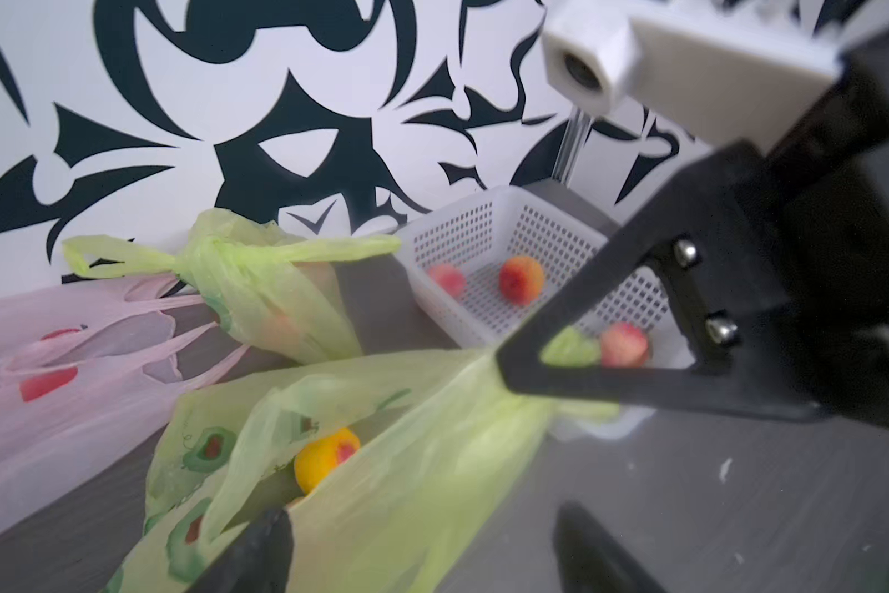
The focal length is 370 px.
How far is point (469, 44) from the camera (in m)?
0.594
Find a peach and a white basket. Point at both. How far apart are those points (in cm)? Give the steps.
Peach: pixel (522, 278), depth ≈ 53.4 cm
White basket: pixel (503, 222), depth ≈ 61.8 cm
Gap in the image plane ≈ 9.4 cm
Depth gap = 61.8 - 53.4 = 8.4 cm
Straight-line distance = sqrt(gap in the image plane^2 + depth gap^2) = sqrt(9.4^2 + 8.4^2) = 12.6 cm
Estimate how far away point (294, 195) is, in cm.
58.6
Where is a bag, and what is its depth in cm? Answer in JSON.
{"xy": [256, 274], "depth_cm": 37.8}
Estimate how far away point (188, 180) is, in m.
0.498
